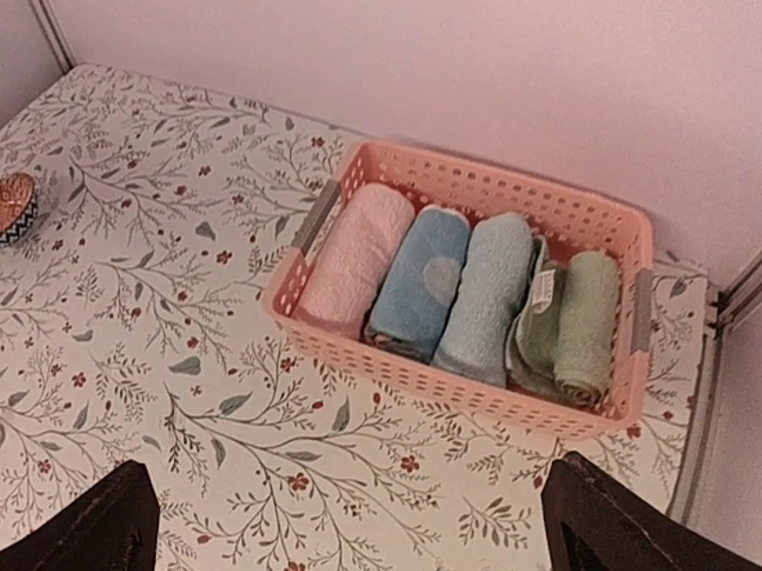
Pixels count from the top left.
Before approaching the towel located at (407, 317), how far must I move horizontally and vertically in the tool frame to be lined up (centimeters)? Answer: Right by 5cm, then down by 12cm.
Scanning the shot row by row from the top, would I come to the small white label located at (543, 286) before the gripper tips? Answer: Yes.
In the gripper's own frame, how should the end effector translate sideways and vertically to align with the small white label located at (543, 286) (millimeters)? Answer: Right by 156mm, then down by 88mm.
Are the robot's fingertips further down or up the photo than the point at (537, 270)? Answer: Down.
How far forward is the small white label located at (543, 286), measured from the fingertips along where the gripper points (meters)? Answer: 0.24m.
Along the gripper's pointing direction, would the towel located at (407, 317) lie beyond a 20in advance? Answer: No.
